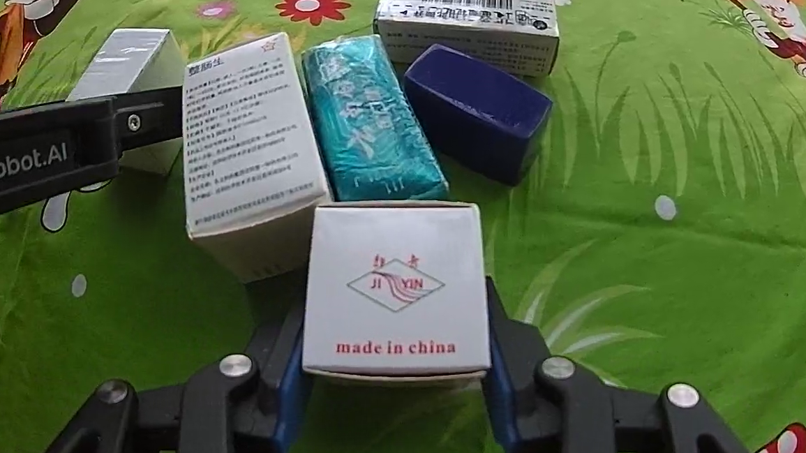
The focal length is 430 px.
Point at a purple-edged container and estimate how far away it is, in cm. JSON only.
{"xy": [476, 114], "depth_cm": 13.1}
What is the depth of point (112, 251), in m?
0.140
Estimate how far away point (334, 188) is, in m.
0.125
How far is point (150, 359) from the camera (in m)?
0.120
